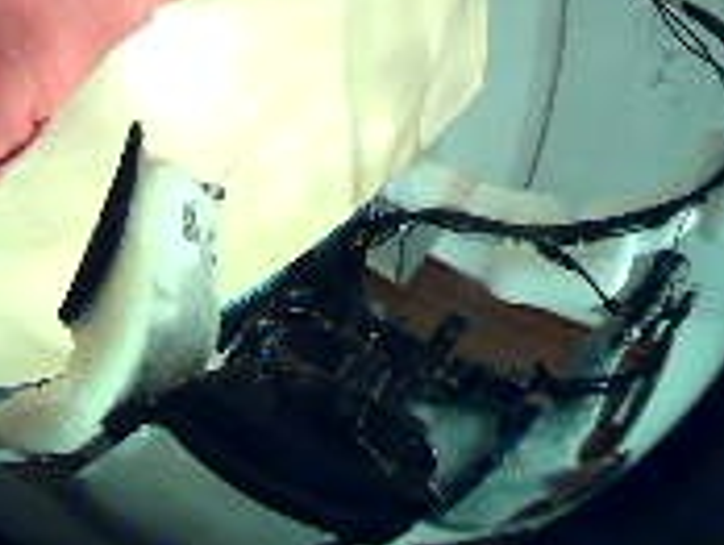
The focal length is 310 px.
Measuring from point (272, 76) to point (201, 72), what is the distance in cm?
6.9

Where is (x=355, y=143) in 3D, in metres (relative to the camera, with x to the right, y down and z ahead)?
(-0.005, -0.151, 0.381)

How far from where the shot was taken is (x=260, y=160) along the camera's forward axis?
0.904 ft

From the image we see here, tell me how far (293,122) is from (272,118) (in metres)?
0.028

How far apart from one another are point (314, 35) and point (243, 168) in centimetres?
14.0

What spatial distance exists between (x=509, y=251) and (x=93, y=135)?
6.021 feet

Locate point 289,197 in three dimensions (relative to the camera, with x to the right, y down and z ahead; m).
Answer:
(-0.076, -0.076, 0.344)

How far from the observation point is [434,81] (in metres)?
0.473

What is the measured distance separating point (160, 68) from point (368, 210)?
48.8 centimetres

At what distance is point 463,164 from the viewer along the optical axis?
58.49 inches

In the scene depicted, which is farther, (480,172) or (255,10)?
(480,172)

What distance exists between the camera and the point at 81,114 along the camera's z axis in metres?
0.135

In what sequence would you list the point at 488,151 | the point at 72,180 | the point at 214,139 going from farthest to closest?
1. the point at 488,151
2. the point at 214,139
3. the point at 72,180

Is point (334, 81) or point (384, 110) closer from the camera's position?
point (334, 81)

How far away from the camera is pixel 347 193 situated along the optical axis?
1.426 feet

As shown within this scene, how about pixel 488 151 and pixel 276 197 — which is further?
pixel 488 151

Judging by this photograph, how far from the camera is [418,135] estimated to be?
20.35 inches

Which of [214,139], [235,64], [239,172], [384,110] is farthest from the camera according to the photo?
[384,110]

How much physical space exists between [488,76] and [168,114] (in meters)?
1.257

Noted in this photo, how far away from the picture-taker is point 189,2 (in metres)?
0.128

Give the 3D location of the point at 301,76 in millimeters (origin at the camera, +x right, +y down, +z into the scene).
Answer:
(-50, -166, 247)

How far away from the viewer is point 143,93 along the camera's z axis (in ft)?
0.506

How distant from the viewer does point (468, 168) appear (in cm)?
149.0
